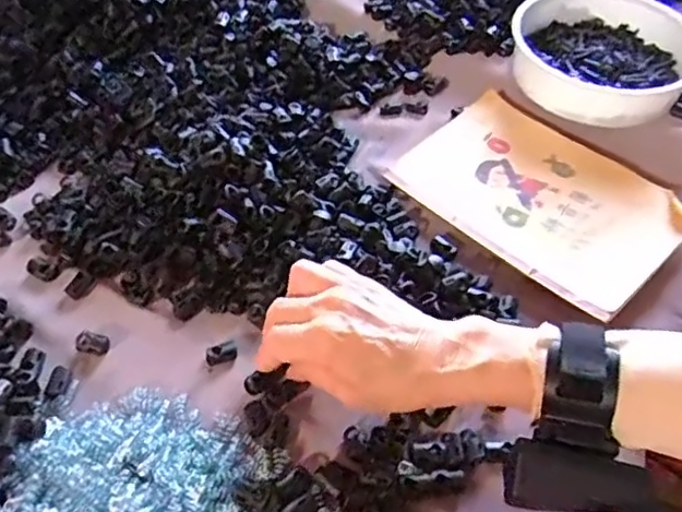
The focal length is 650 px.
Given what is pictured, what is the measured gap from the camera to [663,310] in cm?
46.3

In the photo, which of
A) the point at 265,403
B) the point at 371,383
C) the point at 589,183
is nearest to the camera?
the point at 371,383

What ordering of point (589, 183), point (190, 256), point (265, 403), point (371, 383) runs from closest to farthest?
point (371, 383) → point (265, 403) → point (190, 256) → point (589, 183)

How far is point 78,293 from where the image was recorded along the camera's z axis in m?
0.46

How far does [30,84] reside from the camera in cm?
57.3

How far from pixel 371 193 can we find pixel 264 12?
248mm

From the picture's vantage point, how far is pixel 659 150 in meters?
0.55

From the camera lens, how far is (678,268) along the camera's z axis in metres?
0.49

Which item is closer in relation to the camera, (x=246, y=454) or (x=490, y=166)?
(x=246, y=454)

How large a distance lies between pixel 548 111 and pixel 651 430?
0.33 m

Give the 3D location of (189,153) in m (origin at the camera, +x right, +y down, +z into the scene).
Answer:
(-0.113, -0.077, 0.488)

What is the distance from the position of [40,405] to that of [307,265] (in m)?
0.18

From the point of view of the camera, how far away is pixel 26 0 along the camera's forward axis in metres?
0.59

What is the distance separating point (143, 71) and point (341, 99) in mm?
178

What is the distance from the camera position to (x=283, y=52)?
60.2 centimetres

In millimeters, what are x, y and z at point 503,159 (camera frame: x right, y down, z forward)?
(137, -81, 542)

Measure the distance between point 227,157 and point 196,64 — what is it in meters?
0.14

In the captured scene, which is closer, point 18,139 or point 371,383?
point 371,383

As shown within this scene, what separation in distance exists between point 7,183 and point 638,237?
0.50m

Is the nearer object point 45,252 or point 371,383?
point 371,383

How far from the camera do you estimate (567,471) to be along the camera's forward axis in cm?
32.9

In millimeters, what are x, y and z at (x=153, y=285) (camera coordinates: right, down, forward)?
(-133, 21, 463)

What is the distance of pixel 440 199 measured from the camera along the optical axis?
51.4 cm
